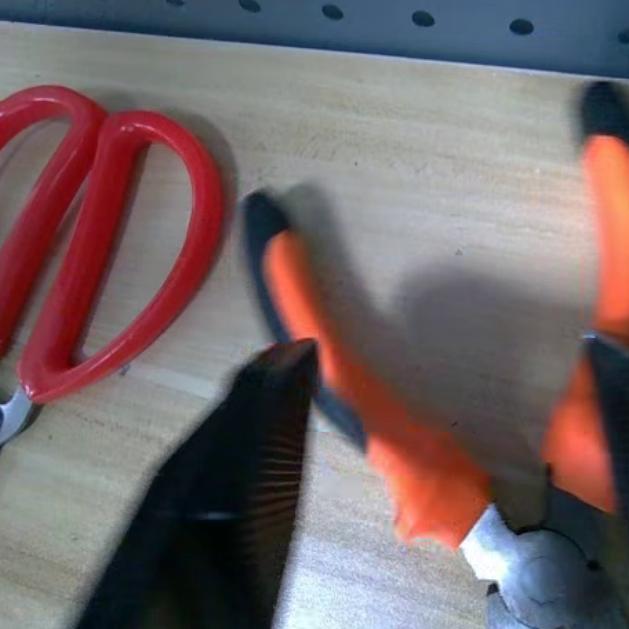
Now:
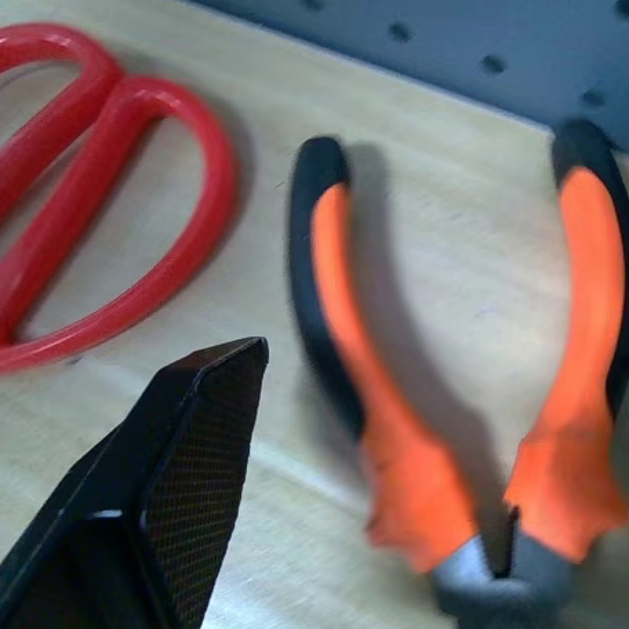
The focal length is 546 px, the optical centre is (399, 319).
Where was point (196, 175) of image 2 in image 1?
[187, 189]
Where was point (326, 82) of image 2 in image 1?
[280, 75]
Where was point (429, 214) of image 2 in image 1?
[394, 174]
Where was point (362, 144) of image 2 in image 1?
[323, 124]
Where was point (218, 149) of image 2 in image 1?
[199, 162]
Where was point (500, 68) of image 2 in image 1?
[430, 21]
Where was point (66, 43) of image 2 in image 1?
[55, 99]
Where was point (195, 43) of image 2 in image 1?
[160, 70]
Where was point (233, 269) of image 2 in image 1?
[235, 264]
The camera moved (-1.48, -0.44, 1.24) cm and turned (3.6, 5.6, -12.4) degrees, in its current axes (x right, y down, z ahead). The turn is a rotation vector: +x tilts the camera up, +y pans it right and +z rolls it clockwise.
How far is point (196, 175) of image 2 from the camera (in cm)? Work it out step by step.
Match in image 1: (187, 189)
Lens distortion: small
Without the rotation = (187, 189) rotated by (-3.6, -5.6, 12.4) degrees = (158, 171)
Shift in x = 158 - 196 = -38 px
Pixels from centre = 158 - 399 = -241 px
Depth = (focal length * move right - pixels from centre * move ahead) / shift = (546 * (-1.48) - (-241) * 1.24) / (-38) = (-808.08 - (-298.84)) / (-38) = -509.24 / (-38) = 13.4 cm
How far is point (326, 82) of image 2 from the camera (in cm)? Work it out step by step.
Match in image 1: (280, 75)
Lens distortion: small
Without the rotation = (280, 75) rotated by (-3.6, -5.6, 12.4) degrees = (279, 85)
Shift in x = 279 - 326 = -47 px
Pixels from centre = 279 - 399 = -120 px
Depth = (focal length * move right - pixels from centre * move ahead) / shift = (546 * (-1.48) - (-120) * 1.24) / (-47) = (-808.08 - (-148.8)) / (-47) = -659.28 / (-47) = 14.0 cm
